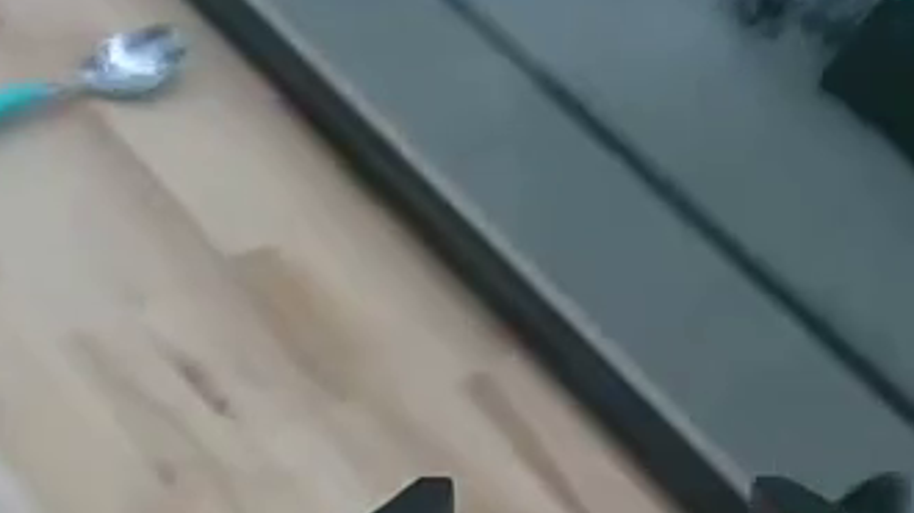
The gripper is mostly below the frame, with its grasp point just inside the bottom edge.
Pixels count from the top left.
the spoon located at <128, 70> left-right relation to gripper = Left
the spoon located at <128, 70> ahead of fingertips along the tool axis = 0.388 meters
